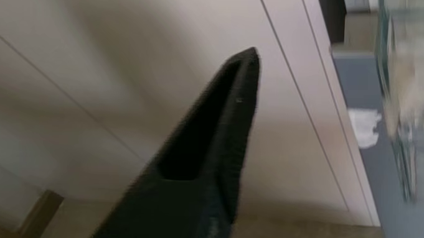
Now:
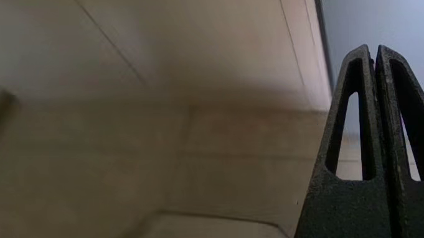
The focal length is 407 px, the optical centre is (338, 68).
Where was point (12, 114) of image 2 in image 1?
[56, 214]
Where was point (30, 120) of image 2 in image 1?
[73, 220]
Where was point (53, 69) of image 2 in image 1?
[93, 180]
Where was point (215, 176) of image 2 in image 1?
out of view
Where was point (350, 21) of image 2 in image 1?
[399, 181]
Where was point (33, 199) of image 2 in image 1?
out of view
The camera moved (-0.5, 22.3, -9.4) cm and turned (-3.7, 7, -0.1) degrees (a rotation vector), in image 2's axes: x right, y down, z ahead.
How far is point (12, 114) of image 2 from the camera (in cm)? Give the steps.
Match in image 1: (56, 214)
Lens distortion: small
With the camera's turn undone = (56, 214) rotated by (3.7, -7, 0.1) degrees = (-17, 197)
Disparity in y = 197 - 114 = 83 px
Pixels from centre = 197 - 68 = 129 px
Depth = (focal length * move down - pixels from centre * move ahead) / disparity = (407 * 22.3 - 129 * (-9.4)) / 83 = (9076.1 - (-1212.6)) / 83 = 10288.7 / 83 = 124.0 cm
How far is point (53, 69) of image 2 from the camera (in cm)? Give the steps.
Match in image 1: (93, 180)
Lens distortion: small
With the camera's turn undone = (93, 180) rotated by (3.7, -7, 0.1) degrees = (24, 160)
Disparity in y = 160 - 69 = 91 px
Pixels from centre = 160 - 68 = 92 px
Depth = (focal length * move down - pixels from centre * move ahead) / disparity = (407 * 22.3 - 92 * (-9.4)) / 91 = (9076.1 - (-864.8)) / 91 = 9940.9 / 91 = 109.2 cm
